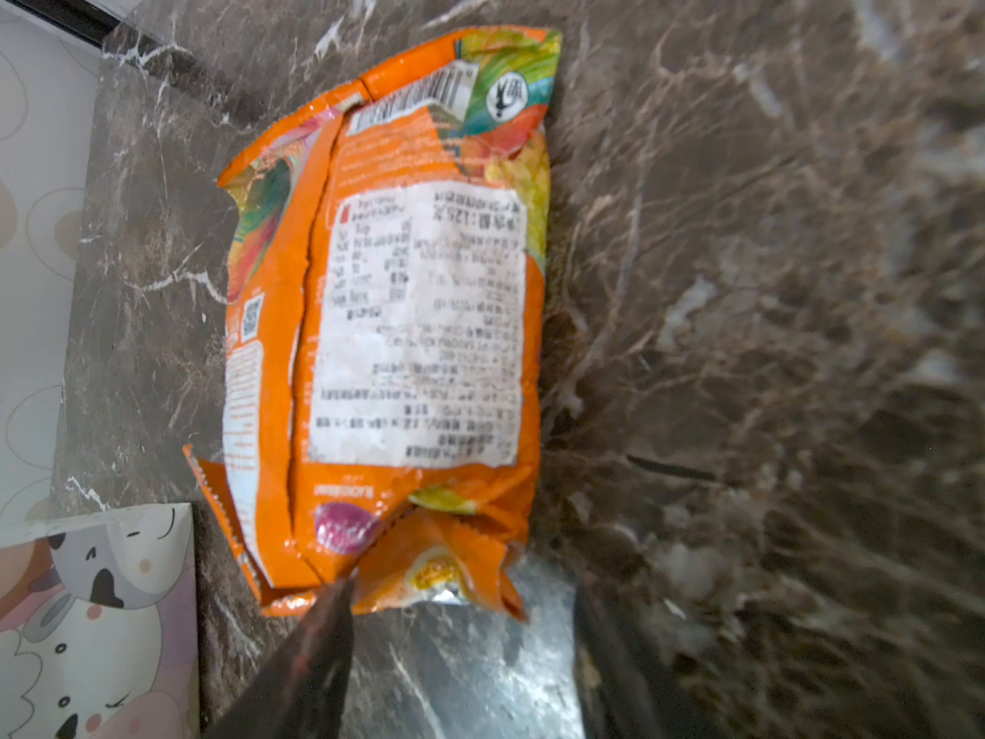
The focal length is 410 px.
[request] How far is it from the fingertips to the fruit packet located at (374, 475), in cm? Roughly is fine.
[reply] Around 4 cm
